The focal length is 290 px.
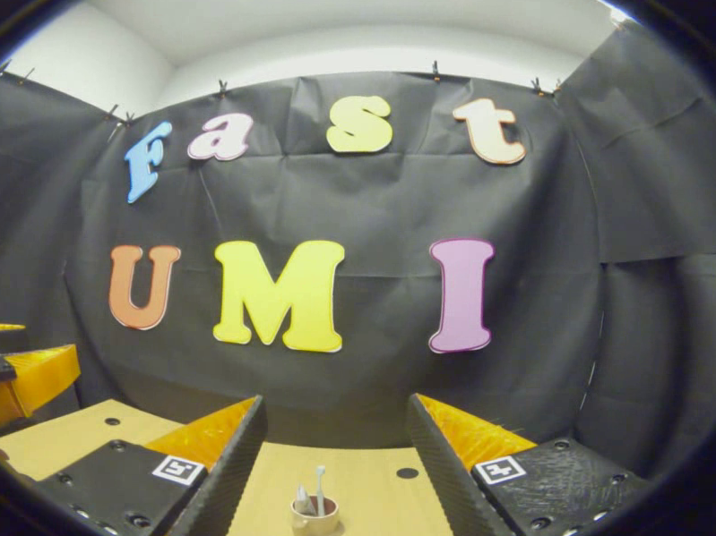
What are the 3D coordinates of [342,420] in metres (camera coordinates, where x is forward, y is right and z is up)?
(0.640, -0.033, -0.439)

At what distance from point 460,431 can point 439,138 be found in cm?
88.9

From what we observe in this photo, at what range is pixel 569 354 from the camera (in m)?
0.597

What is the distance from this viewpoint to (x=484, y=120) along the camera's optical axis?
78.2 cm

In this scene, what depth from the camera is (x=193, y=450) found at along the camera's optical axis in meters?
0.075

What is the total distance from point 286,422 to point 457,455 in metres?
0.711

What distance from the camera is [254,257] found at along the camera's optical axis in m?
0.711

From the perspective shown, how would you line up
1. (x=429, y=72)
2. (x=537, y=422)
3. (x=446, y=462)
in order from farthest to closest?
(x=429, y=72)
(x=537, y=422)
(x=446, y=462)

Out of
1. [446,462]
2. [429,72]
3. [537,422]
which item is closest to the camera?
[446,462]

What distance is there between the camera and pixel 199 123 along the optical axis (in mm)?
825

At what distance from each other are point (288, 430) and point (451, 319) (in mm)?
534

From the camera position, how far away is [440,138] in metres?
0.780

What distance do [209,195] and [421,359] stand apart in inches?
30.71

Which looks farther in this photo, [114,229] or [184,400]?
[114,229]

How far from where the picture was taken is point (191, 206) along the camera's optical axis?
0.750 meters

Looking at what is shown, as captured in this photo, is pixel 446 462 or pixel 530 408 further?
pixel 530 408

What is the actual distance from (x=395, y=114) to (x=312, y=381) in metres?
0.913

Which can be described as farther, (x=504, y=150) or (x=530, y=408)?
(x=504, y=150)

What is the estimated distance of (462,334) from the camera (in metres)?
0.633

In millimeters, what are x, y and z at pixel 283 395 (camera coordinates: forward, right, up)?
(638, -182, -363)

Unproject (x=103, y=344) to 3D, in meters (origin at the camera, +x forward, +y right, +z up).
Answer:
(0.622, -0.814, -0.274)

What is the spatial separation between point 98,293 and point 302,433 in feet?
2.744

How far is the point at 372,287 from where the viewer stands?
673mm
